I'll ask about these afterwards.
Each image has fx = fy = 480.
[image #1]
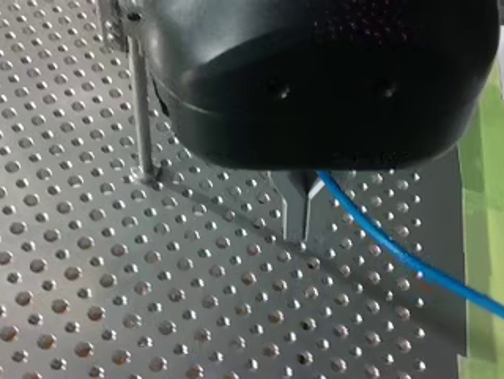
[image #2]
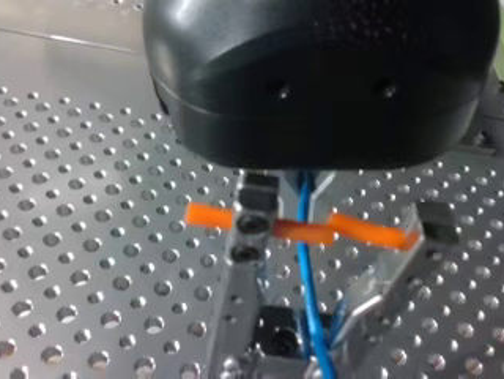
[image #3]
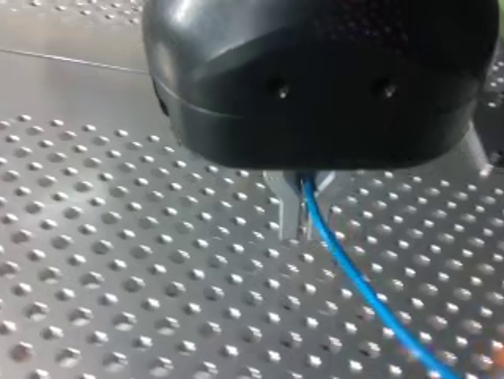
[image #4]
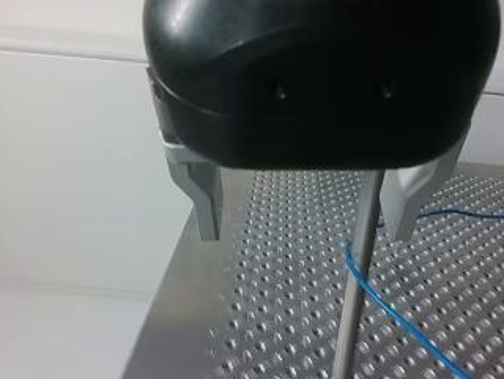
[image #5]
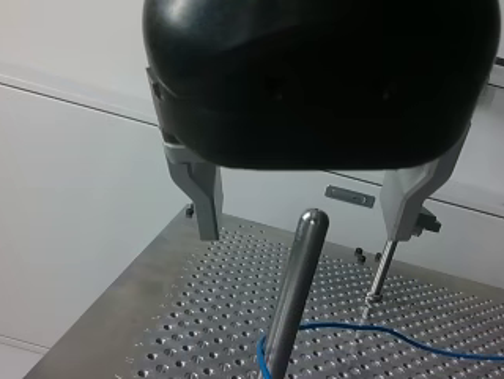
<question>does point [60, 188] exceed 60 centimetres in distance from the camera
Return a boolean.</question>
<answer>True</answer>
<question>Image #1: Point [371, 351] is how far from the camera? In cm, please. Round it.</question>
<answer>Somewhere near 28 centimetres.</answer>
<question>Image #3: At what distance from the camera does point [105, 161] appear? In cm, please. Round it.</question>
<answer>30 centimetres.</answer>
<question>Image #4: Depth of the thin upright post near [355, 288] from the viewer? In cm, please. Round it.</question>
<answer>Approximately 26 centimetres.</answer>
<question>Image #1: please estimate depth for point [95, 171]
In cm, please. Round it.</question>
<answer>It's roughly 32 centimetres from the lens.</answer>
